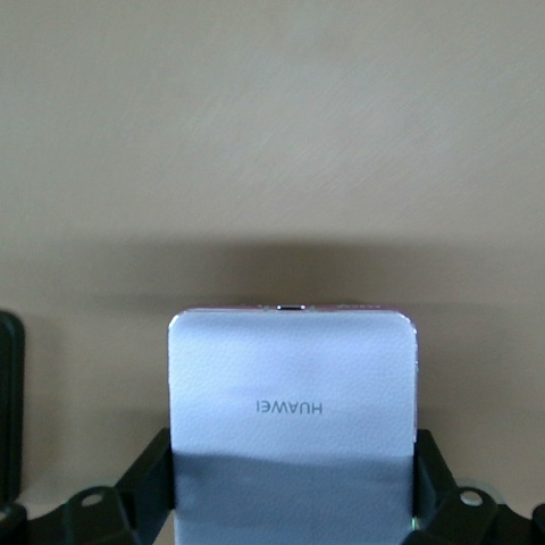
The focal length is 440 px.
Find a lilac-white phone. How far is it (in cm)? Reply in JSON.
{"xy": [293, 421], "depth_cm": 12.5}
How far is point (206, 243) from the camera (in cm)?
16.9
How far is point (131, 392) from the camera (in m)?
0.180
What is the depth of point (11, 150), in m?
0.161
